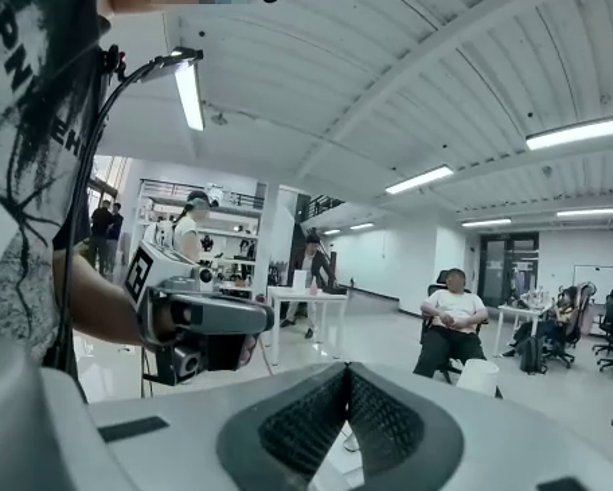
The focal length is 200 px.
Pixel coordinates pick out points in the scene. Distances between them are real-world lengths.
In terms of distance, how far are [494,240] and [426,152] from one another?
4.180 meters

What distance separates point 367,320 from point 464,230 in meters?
3.723

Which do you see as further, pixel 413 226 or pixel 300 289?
pixel 413 226

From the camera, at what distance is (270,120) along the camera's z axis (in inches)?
99.38

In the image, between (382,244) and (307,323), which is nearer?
(307,323)

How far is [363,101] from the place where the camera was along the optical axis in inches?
71.93

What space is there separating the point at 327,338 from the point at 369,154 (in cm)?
294.0

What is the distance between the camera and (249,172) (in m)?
3.843

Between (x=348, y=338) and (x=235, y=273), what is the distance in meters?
2.261

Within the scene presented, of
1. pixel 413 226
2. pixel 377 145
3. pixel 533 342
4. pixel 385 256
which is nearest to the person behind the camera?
pixel 533 342

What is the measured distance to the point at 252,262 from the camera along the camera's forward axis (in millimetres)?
3405

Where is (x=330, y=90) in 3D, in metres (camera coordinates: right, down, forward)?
(0.179, -1.659, 1.915)

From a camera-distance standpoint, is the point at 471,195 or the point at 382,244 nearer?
the point at 471,195

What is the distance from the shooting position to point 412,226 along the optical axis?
490.0 centimetres

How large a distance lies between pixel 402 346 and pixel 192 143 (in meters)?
4.556

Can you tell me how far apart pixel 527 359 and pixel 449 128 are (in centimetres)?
304.6

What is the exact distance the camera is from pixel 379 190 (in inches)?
167.51

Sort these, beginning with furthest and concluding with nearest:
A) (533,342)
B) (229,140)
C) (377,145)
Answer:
(229,140) > (377,145) > (533,342)

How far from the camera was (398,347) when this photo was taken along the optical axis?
2.539 m

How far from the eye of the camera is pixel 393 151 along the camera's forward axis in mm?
2735

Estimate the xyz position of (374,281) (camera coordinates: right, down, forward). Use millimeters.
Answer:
(2066, 1112, 5901)

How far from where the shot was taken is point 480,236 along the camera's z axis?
4.713 metres

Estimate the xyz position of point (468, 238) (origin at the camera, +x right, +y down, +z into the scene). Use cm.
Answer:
(449.9, -28.7, 456.4)
